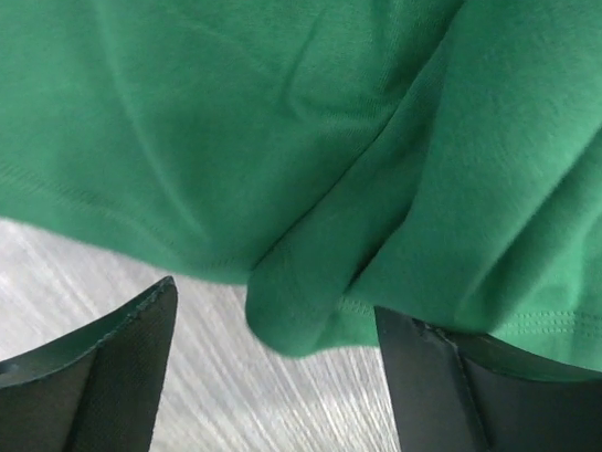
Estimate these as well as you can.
Operator: what is distance of the point at (119,48) to the camera
Robot: 4.3 in
Operator: How far is the point at (310,65) from where the picture was taken?
Robot: 4.5 in
Operator: The folded green hem seen at (299,297) — depth?
Robot: 5.6 in
